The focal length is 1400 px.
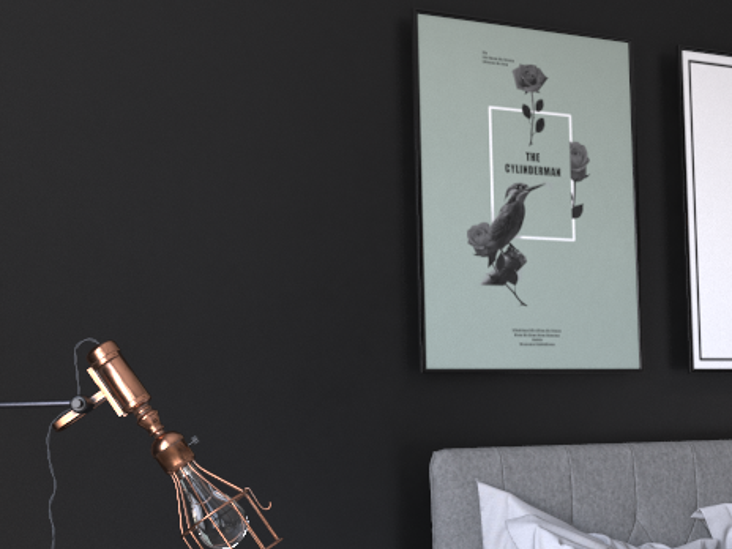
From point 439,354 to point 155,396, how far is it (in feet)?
2.74

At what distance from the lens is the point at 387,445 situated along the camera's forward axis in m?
4.02

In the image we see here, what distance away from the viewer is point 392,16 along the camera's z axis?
165 inches

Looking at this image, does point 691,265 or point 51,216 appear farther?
point 691,265

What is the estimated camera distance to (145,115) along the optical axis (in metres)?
3.84

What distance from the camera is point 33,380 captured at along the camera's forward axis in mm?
3638

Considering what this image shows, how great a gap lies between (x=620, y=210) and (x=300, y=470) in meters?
1.33

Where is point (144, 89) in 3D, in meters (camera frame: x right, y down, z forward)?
(-0.59, -0.50, 3.85)

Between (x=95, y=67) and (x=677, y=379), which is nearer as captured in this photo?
(x=95, y=67)

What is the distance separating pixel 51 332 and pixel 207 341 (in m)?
0.41

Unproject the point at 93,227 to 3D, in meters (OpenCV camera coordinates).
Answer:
(-0.71, -0.12, 3.75)

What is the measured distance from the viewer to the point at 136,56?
12.6 ft

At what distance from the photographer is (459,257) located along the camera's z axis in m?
4.14

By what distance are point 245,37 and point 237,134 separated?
281 mm

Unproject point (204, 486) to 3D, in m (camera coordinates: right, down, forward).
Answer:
(-0.34, 0.45, 2.97)

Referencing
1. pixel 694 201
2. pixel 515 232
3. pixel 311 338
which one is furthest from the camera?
pixel 694 201

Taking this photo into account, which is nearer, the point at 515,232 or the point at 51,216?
the point at 51,216

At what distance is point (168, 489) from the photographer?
3745mm

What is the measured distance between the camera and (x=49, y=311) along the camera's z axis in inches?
145

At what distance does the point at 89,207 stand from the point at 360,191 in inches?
30.9

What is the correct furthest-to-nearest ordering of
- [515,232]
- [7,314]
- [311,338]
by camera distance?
[515,232]
[311,338]
[7,314]

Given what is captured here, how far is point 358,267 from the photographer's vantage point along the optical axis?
4.05 meters

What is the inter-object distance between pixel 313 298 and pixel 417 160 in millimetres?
517
